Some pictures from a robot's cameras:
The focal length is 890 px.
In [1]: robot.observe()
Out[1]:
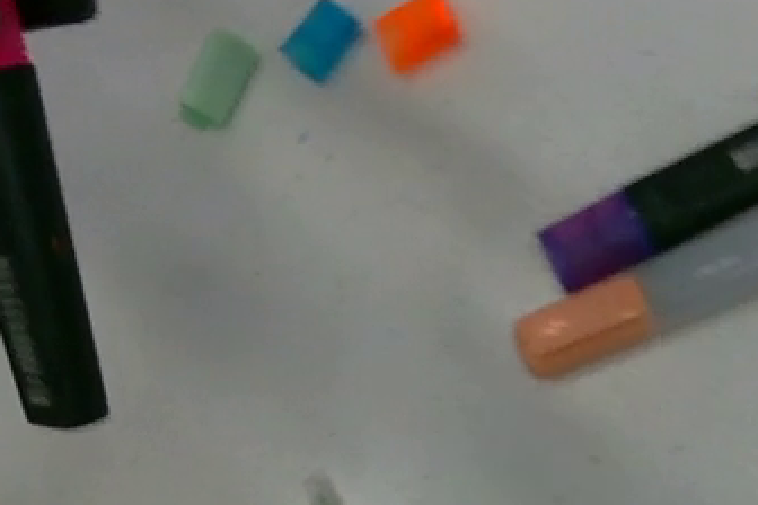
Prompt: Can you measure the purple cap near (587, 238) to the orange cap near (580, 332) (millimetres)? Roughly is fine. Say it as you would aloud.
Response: Thirty-four millimetres.

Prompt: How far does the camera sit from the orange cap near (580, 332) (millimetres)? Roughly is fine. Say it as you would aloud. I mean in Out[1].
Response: Two hundred ninety-eight millimetres.

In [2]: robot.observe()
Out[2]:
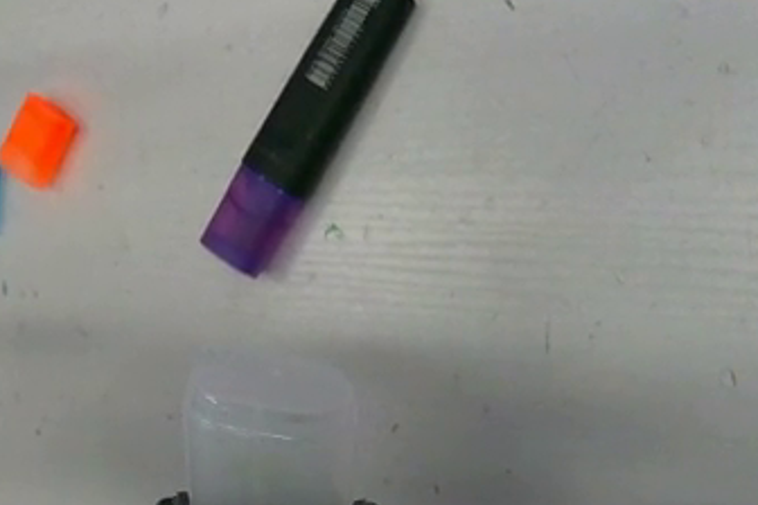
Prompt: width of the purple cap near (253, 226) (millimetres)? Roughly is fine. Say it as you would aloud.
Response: Twenty-five millimetres.

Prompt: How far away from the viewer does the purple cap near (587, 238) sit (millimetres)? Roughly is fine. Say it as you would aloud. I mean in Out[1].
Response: Three hundred five millimetres.

